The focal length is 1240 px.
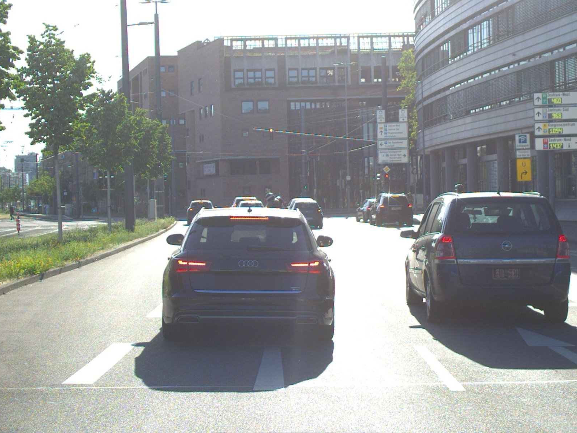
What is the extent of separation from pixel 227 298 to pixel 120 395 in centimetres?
244

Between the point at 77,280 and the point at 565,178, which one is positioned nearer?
the point at 77,280

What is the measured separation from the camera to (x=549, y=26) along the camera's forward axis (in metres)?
56.1

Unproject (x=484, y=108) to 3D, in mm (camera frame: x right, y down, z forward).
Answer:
(10661, -5858, 67168)

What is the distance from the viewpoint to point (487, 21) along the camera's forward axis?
215 ft

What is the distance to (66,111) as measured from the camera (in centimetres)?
3320

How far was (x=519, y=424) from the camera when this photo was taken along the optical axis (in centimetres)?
849

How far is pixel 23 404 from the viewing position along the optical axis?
30.6ft

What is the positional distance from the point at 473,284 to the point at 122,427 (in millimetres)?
6808

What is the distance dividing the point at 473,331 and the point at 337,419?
6164 mm

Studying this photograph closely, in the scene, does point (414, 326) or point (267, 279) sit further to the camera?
point (414, 326)

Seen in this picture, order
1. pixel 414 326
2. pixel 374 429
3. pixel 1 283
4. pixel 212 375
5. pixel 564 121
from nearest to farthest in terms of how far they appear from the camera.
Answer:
pixel 374 429 < pixel 212 375 < pixel 414 326 < pixel 1 283 < pixel 564 121

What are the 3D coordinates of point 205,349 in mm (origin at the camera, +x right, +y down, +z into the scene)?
(-855, 1359, 12744)

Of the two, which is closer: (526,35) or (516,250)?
(516,250)

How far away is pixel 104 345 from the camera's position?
13.2m

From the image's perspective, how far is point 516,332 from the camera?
14455 mm

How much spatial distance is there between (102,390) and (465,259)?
5816 mm

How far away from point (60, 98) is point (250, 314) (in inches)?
872

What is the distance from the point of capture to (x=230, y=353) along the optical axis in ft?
40.9

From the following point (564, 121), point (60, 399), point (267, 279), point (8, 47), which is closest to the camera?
point (60, 399)

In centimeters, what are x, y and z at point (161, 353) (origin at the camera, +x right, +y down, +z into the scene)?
(-127, 136, 1238)

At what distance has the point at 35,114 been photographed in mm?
34216

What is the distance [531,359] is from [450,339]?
1828 mm
